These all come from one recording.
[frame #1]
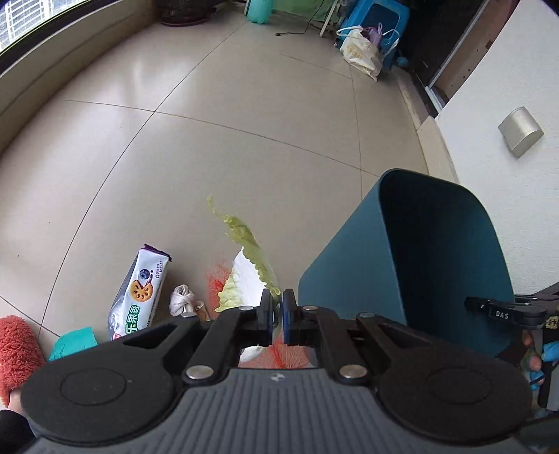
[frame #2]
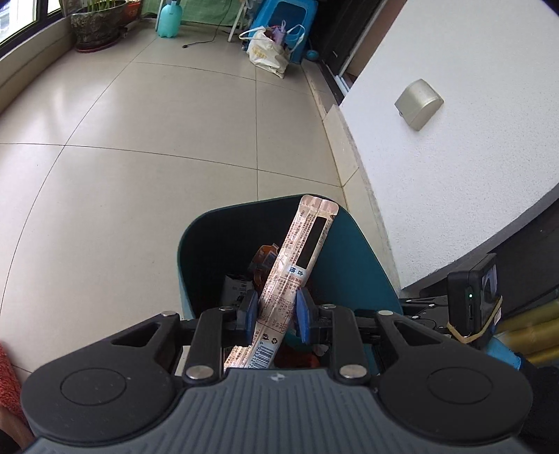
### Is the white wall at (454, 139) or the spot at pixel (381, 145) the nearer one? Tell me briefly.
The white wall at (454, 139), I think.

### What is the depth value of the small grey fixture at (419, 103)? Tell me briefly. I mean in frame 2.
Maybe 514 mm.

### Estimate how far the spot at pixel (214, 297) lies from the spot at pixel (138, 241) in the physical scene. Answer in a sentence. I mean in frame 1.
I get 182 mm.

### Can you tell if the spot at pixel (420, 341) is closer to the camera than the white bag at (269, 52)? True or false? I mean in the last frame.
True

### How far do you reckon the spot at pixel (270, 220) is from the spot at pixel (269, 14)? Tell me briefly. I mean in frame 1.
approx 1326 mm

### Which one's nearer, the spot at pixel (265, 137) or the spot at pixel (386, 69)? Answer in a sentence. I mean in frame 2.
The spot at pixel (386, 69) is nearer.

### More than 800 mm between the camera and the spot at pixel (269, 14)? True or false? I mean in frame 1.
True

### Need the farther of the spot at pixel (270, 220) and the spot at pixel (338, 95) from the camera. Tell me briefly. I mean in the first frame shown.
The spot at pixel (338, 95), I'd say.

